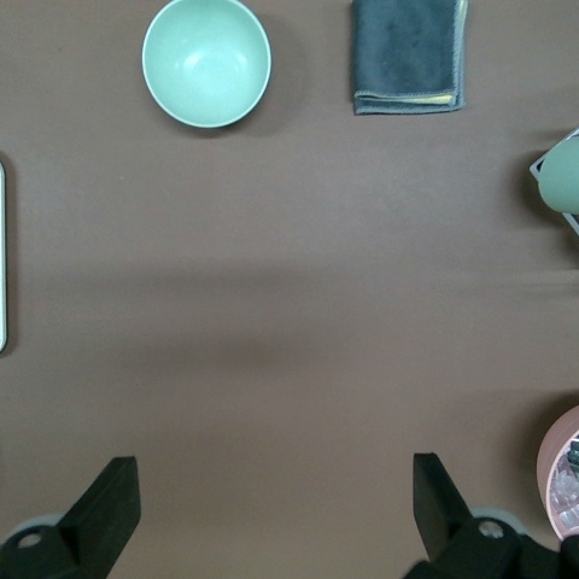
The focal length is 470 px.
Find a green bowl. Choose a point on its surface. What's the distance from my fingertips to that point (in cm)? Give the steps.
Where the fingertips would meet: pixel (277, 461), depth ≈ 16.4 cm
Green bowl: pixel (206, 60), depth ≈ 52.9 cm
Ahead = object depth − fingertip depth = 52.9 − 16.4 = 36.5 cm
Right of the fingertips ≈ -10.5 cm
Down from the fingertips ≈ -32.3 cm
Straight-line distance = √(ahead² + right² + down²) = √(36.5² + (-10.5)² + (-32.3)²) = 49.9 cm
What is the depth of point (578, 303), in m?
0.56
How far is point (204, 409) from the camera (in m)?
0.60
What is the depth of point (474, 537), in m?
0.10
